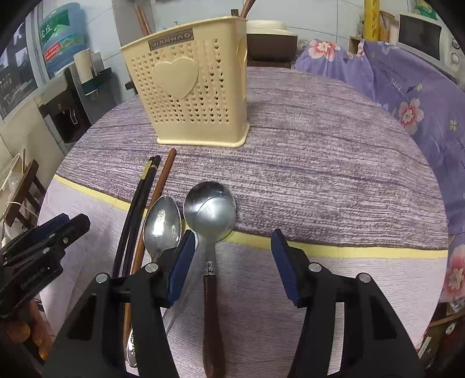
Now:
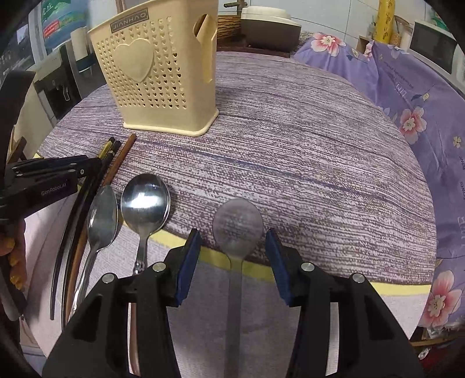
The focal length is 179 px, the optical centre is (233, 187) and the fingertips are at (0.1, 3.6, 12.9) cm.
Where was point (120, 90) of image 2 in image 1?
[157, 107]
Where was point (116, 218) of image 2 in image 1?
[180, 224]
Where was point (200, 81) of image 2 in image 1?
[240, 96]
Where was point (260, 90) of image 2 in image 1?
[278, 103]
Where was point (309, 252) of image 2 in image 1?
[351, 230]
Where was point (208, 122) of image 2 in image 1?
[244, 134]
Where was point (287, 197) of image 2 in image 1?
[326, 190]
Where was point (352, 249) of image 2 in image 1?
[381, 224]
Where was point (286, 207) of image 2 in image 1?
[327, 198]
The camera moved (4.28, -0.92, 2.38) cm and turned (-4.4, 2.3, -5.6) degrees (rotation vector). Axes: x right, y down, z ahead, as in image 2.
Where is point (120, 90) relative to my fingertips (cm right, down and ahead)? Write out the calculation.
Match in image 1: (157, 107)
Lens distortion: too large to triangulate
Depth by eye ≈ 16.3 cm
Right of the camera ≈ -13.8 cm
Down from the camera ≈ -11.8 cm
From the fingertips = (right, down, depth) - fingertips = (-13.8, -11.8, 16.3) - (0.1, 3.6, 12.9) = (-13.9, -15.4, 3.4) cm
Between the fingers? no
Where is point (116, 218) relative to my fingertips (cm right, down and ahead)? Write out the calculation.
Match in image 1: (180, 224)
Lens distortion: too large to triangulate
Depth by eye ≈ 12.5 cm
Right of the camera ≈ -9.7 cm
Down from the camera ≈ 2.5 cm
From the fingertips = (right, down, depth) - fingertips = (-9.7, 2.5, 12.5) - (0.1, 3.6, 12.9) = (-9.8, -1.1, -0.4) cm
Between the fingers? no
